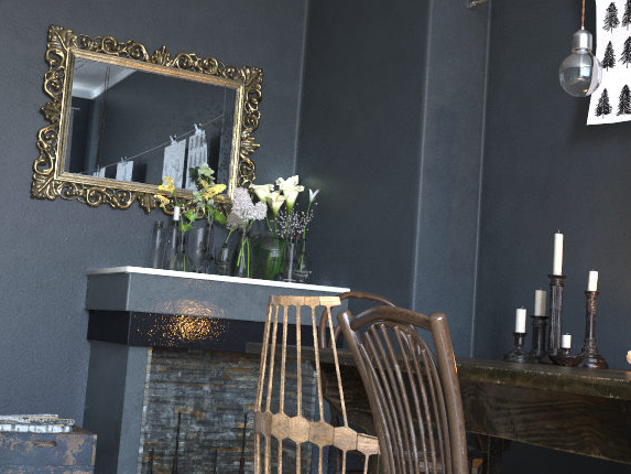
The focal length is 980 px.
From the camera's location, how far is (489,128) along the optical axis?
3979 mm

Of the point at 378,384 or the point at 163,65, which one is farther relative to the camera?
the point at 163,65

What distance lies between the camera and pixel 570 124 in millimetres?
3555

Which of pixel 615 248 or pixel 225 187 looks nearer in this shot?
pixel 615 248

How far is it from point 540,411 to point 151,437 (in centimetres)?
264

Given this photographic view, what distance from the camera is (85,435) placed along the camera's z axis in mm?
3680

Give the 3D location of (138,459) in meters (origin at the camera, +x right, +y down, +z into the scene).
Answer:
(-0.69, 0.87, 3.82)

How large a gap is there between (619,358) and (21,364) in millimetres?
2438

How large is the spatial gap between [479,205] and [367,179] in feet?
1.69

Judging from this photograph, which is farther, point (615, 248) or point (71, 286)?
point (71, 286)

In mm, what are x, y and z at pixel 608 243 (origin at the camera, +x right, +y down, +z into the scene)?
(994, 20, 3330)

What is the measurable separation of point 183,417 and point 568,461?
1811mm

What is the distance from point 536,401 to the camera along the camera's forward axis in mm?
2088

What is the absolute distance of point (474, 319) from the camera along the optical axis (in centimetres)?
393

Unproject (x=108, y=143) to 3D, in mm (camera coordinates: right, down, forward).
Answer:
(-929, -418, 4363)

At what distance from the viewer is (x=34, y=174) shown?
4.19 meters

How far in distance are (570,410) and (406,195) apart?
1994mm

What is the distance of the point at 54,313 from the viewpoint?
4233 millimetres

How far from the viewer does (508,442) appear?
3001mm

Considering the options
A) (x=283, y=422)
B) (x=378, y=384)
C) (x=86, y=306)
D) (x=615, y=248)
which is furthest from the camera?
(x=86, y=306)

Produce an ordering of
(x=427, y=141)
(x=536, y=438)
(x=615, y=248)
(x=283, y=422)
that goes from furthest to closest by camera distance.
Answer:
(x=427, y=141) → (x=615, y=248) → (x=283, y=422) → (x=536, y=438)

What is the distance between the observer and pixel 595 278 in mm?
2979

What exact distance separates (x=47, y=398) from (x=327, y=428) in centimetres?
232
